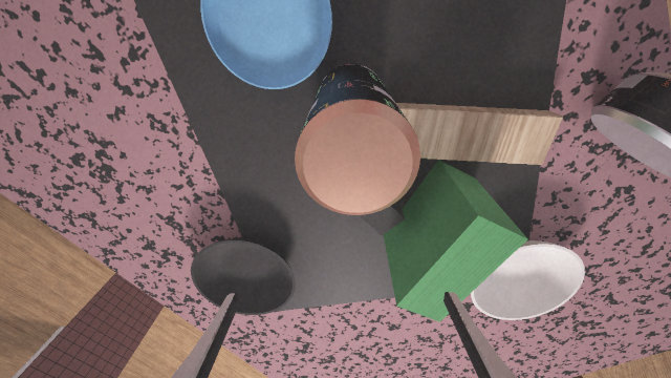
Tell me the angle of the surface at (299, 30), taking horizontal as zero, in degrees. 0
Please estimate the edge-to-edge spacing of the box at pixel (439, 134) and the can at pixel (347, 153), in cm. 0.5
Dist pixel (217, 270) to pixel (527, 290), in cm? 35.2
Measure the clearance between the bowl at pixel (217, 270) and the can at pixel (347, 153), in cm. 13.4
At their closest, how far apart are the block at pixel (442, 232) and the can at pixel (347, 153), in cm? 7.0
